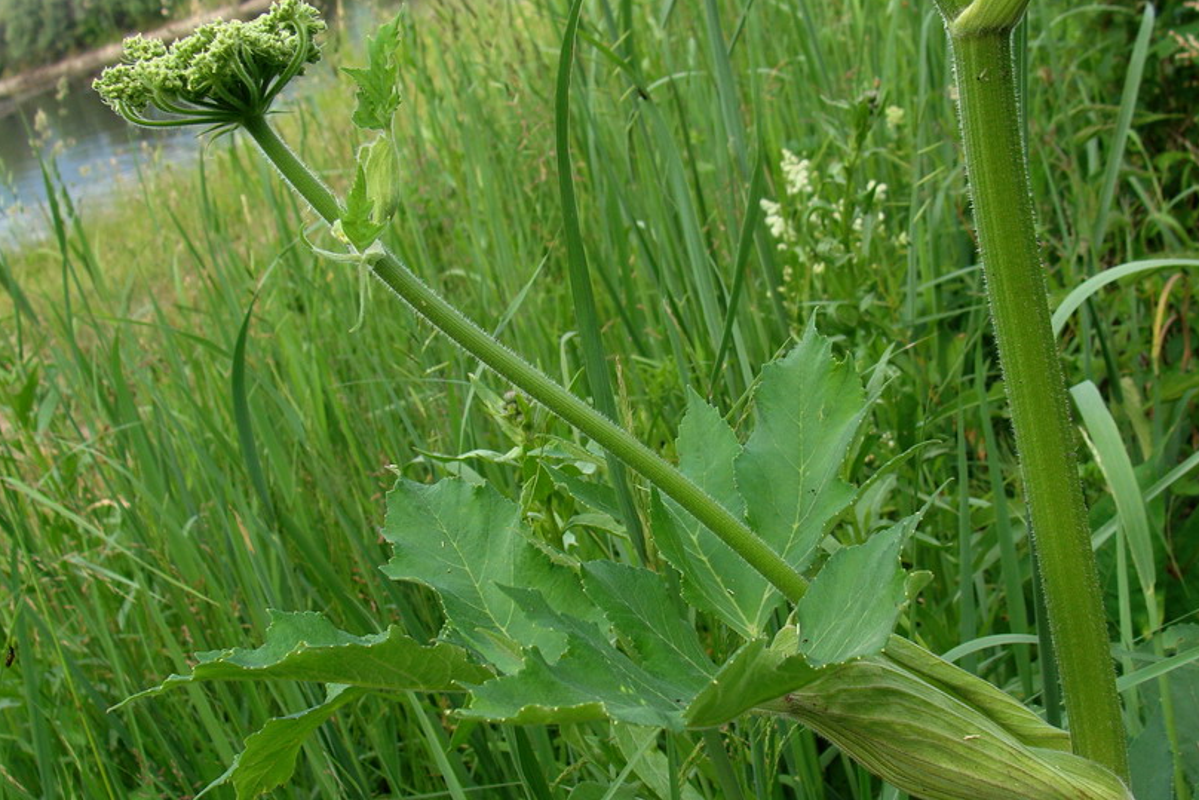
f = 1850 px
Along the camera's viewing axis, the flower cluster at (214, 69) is fifty-three centimetres out.
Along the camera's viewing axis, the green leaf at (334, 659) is fifty-two centimetres out.
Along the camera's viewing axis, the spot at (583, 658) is fifty-one centimetres out.
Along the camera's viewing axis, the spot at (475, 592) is fifty-nine centimetres out.
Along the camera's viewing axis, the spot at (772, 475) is sixty-one centimetres out.
